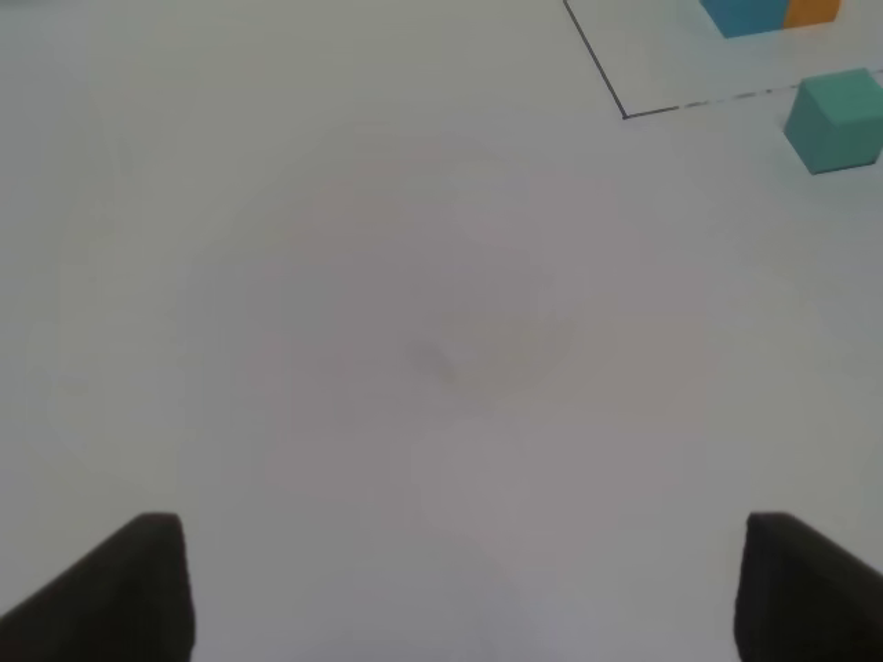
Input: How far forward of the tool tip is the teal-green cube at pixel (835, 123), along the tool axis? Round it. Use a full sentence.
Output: Measured along the approach axis, the fingertips are short of the teal-green cube at pixel (835, 123) by 15 inches.
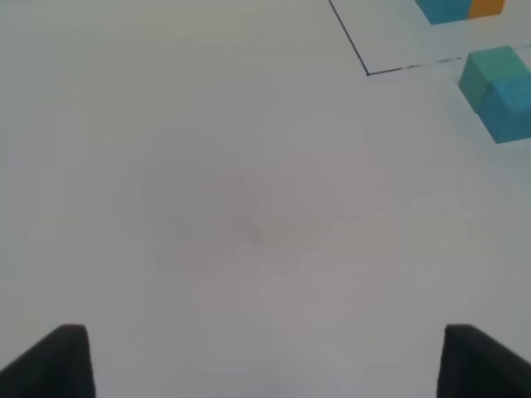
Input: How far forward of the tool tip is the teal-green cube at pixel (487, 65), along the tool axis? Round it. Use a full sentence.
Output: Measured along the approach axis, the fingertips are short of the teal-green cube at pixel (487, 65) by 15 inches.
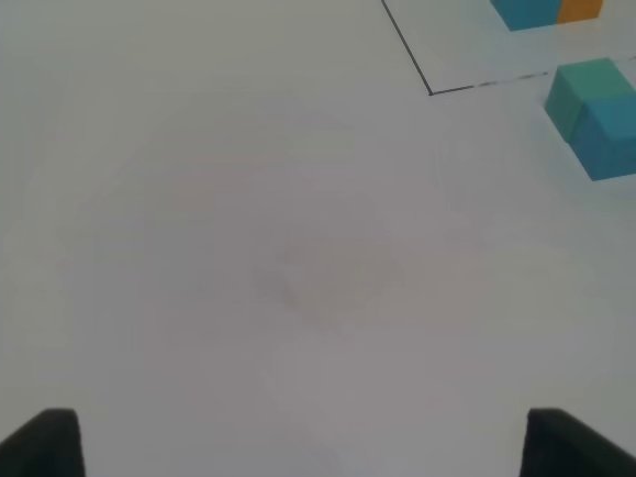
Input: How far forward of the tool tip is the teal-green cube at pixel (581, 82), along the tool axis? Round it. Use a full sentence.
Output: Measured along the approach axis, the fingertips are short of the teal-green cube at pixel (581, 82) by 15 inches.
